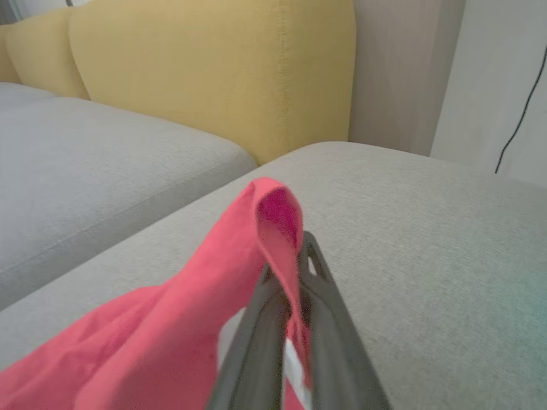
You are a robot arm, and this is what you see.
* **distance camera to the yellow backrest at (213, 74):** 65.8 cm
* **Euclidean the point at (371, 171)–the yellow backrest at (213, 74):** 44.3 cm
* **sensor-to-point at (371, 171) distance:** 42.9 cm
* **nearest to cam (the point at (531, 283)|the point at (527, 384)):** the point at (527, 384)
